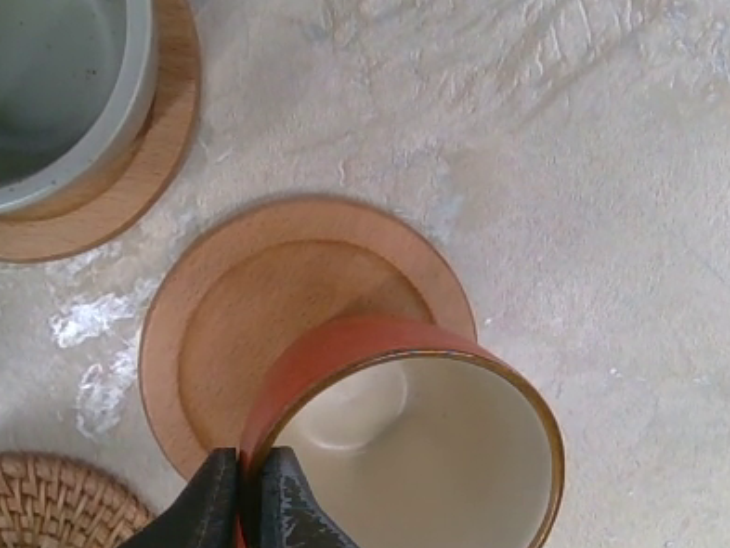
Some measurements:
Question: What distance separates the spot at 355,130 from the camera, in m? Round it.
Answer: 0.19 m

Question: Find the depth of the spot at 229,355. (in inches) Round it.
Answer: 7 in

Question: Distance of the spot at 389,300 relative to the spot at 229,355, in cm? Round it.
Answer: 4 cm

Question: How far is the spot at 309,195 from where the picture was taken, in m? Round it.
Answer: 0.19 m

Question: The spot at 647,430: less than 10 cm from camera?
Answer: no

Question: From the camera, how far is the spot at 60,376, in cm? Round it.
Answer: 18 cm

